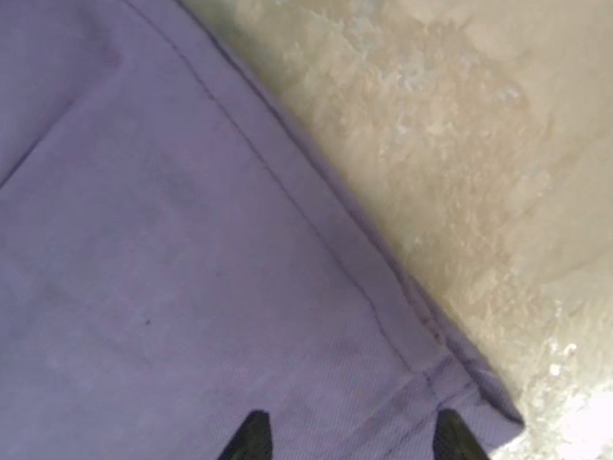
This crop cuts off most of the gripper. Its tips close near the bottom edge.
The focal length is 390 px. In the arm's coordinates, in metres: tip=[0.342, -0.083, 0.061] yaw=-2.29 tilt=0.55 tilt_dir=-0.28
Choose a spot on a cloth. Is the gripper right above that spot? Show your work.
Cloth: at (123, 270)
Spot straight below the gripper: (385, 377)
Error right in the picture: about -0.098 m
Error up in the picture: about 0.033 m
Picture right, in the arm's axes = (cos(yaw), sin(yaw)) = (cos(-2.29), sin(-2.29)) = (-0.659, -0.752)
Picture up, in the arm's axes = (-sin(yaw), cos(yaw)) = (0.752, -0.659)
Move = error right * picture right + error up * picture up = -0.098 * (-0.659, -0.752) + 0.033 * (0.752, -0.659) = (0.089, 0.052) m
New position = tip + move = (0.342, -0.083) + (0.089, 0.052) = (0.431, -0.031) m
Length of the move = sqrt(0.089^2 + 0.052^2) = 0.103 m
Lined up (within 0.02 m)? 0.103 >= 0.02, so no
